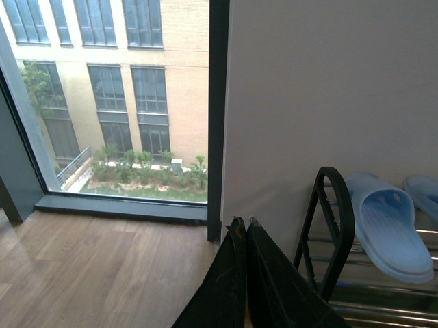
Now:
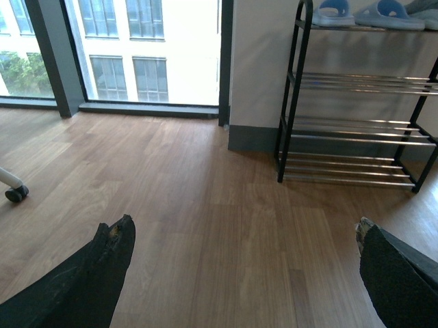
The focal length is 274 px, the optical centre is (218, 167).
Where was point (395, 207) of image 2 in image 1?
hidden
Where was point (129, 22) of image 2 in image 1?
[126, 33]
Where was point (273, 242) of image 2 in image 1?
hidden
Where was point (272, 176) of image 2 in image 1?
hidden
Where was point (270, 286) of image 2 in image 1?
hidden
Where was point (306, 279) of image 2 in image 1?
hidden
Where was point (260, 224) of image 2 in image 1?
hidden
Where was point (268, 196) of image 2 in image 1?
hidden
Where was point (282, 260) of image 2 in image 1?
hidden
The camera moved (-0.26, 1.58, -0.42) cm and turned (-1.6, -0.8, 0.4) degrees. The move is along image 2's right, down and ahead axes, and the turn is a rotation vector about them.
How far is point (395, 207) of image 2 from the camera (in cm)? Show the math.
In image 1: hidden, so can't triangulate
Depth by eye ≈ 87.0 cm
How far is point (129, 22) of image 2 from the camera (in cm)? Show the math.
In image 1: (126, 33)
Lens distortion: small
Without the rotation = (126, 33) rotated by (1.6, 0.8, -0.4) degrees = (128, 25)
Disparity in y = 25 − 22 = 3 px, too small to triangulate
Depth by eye ≈ 156.3 cm
